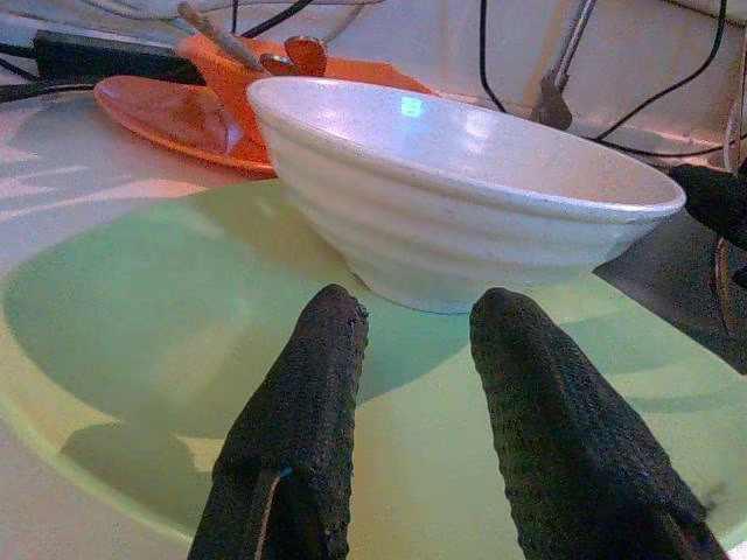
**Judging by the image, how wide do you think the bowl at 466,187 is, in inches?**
I'd put it at 4.5 in.

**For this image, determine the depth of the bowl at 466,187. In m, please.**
Looks like 0.116 m.

